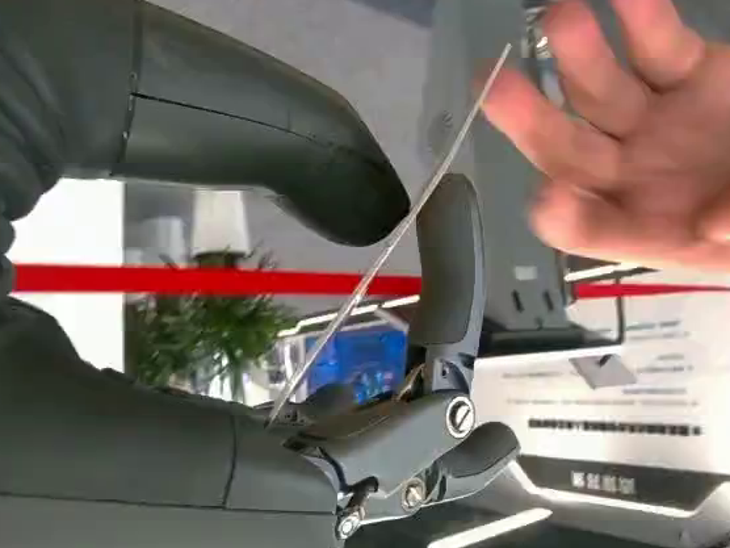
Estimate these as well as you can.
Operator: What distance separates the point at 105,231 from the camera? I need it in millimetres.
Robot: about 2572 mm
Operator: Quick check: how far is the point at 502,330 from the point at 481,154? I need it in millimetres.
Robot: about 380 mm
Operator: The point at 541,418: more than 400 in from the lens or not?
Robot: no
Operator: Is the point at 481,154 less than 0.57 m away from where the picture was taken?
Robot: no
